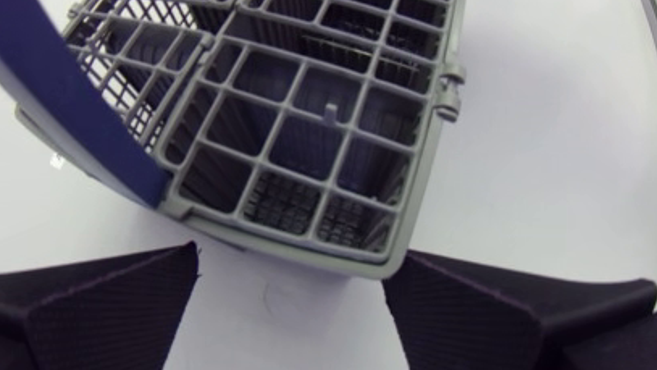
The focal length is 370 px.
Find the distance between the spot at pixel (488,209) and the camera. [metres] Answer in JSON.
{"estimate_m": 0.214}
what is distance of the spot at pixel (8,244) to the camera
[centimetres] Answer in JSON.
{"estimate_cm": 20.1}
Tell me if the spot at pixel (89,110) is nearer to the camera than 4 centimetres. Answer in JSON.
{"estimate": false}
